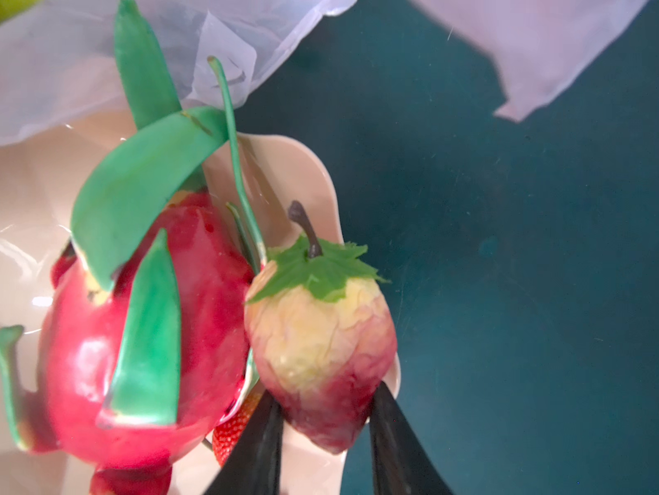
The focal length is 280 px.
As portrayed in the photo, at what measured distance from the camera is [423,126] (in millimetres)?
186

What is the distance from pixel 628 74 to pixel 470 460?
26.9 centimetres

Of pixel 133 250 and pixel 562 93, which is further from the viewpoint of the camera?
pixel 562 93

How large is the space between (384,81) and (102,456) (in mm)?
225

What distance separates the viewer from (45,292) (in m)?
0.16

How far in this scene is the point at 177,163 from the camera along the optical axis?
0.315ft

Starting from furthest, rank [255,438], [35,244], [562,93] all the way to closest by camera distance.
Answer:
[562,93] > [35,244] > [255,438]

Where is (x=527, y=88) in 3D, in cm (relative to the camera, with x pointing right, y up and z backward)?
(13.1, 9.9, -18.5)

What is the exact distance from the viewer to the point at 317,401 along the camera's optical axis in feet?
0.25

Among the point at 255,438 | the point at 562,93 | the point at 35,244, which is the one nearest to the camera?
the point at 255,438

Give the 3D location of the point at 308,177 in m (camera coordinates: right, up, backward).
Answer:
(-0.009, 0.029, -0.121)

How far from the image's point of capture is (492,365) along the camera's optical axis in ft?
0.66

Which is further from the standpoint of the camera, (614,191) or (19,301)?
(614,191)

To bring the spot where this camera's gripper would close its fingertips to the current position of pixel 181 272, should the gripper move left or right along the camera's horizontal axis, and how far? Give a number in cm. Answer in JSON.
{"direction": "left", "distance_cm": 4.9}

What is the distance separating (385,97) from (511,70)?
0.09 meters

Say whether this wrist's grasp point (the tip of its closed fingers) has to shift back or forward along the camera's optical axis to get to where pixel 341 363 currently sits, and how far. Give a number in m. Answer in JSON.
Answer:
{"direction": "back", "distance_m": 0.021}

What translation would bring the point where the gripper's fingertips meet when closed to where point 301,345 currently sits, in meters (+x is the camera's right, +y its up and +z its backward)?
(-0.004, 0.024, 0.021)

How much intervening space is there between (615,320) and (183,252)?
0.904 feet

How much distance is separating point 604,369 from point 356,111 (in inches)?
9.52

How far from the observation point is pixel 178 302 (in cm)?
9.2

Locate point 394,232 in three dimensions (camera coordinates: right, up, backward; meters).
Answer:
(0.044, 0.010, -0.192)

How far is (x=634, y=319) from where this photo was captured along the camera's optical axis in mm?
201

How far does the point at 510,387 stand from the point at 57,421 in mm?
249

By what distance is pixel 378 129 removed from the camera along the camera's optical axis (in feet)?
0.61

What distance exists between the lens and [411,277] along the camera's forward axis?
0.20m

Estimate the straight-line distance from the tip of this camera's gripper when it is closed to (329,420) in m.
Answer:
0.02

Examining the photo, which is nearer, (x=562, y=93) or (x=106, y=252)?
(x=106, y=252)
